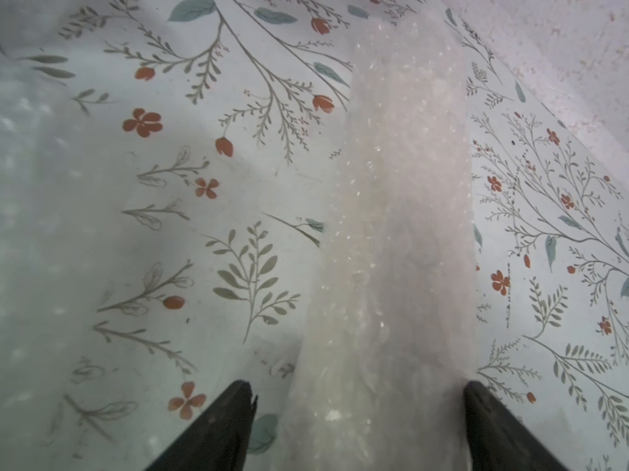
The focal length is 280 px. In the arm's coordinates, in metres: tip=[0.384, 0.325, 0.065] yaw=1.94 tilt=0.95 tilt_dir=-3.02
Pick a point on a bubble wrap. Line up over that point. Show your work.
Bubble wrap: pixel (43, 199)
Going straight down, the gripper lands at: (327, 394)
Error right in the picture ≈ -0.131 m
Error up in the picture ≈ 0.070 m
Picture right, in the arm's axes = (cos(yaw), sin(yaw)) = (cos(1.94), sin(1.94)) = (-0.361, 0.933)
Picture up, in the arm's axes = (-sin(yaw), cos(yaw)) = (-0.933, -0.361)
Move = error right × picture right + error up × picture up = -0.131 × (-0.361, 0.933) + 0.070 × (-0.933, -0.361) = (-0.018, -0.147) m
Goal = tip + move = (0.384, 0.325) + (-0.018, -0.147) = (0.366, 0.178) m
Length of the move = √((-0.018)² + (-0.147)²) = 0.148 m
Lined up already (within 0.02 m)? 0.148 ≥ 0.02, so no
